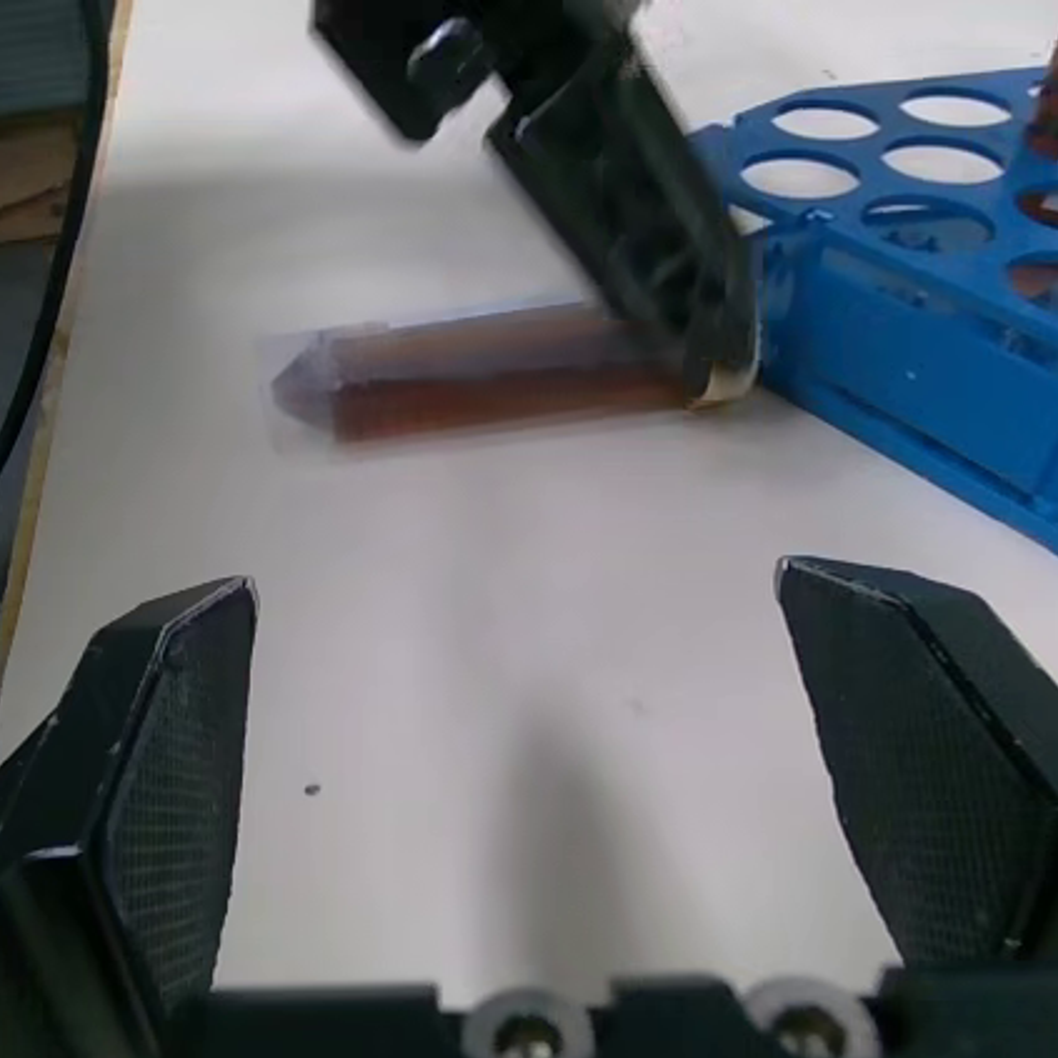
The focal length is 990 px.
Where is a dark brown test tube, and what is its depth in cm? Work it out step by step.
Position in the image: (468, 376)
Opposite edges: (469, 318), (482, 433)
Apparent size = sqrt((482 - 469)^2 + (433 - 318)^2) = 116 px
Real size ≈ 2.5 cm
Depth = focal length * real size / apparent size = 990 * 2.5 / 116 = 21.3 cm
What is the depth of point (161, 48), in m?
0.419
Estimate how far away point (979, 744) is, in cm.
6.9
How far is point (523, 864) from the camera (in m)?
0.154
